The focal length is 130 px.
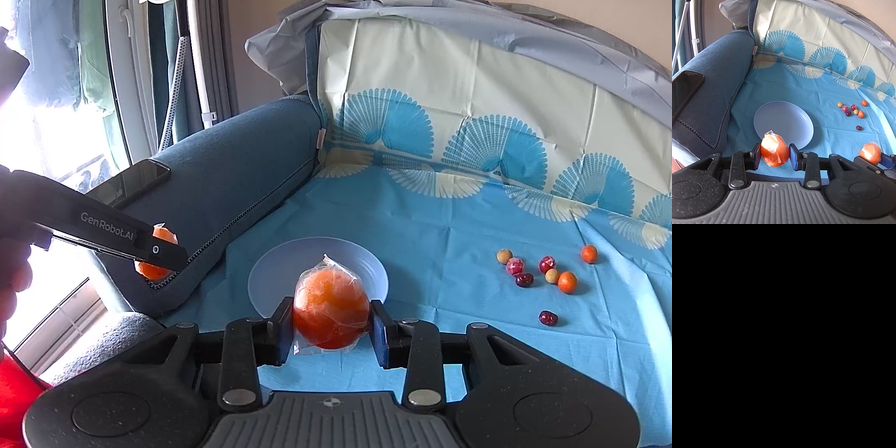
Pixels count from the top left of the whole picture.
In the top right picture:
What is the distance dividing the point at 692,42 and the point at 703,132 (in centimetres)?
68.9

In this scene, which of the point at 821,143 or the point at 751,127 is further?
the point at 821,143

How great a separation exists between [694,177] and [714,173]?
0.013 metres

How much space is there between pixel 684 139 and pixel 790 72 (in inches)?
23.70

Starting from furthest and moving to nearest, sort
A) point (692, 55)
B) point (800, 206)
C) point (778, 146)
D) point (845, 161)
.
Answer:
point (692, 55)
point (778, 146)
point (845, 161)
point (800, 206)

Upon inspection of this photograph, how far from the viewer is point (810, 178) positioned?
66mm

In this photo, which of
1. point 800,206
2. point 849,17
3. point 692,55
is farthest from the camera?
point 692,55

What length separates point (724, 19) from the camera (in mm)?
686

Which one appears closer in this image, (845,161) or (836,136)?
(845,161)

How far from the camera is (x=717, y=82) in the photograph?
0.317 meters

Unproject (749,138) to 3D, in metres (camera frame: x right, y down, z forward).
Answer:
(-0.102, 0.076, 0.363)

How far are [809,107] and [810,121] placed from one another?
0.106 metres

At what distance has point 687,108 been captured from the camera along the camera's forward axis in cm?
21.1

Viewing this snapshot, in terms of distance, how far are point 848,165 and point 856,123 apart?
543mm

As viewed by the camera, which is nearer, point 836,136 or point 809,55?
point 836,136

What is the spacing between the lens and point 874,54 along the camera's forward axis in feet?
2.153

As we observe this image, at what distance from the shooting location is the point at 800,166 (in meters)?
0.100

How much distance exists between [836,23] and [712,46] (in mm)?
664

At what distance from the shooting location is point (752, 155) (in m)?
0.101

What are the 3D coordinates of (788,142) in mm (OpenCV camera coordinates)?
(15, 92, 385)

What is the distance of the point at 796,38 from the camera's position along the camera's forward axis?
63.2cm

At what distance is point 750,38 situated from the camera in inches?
23.40

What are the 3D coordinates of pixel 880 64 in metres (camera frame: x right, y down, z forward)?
(0.715, -0.352, 0.690)
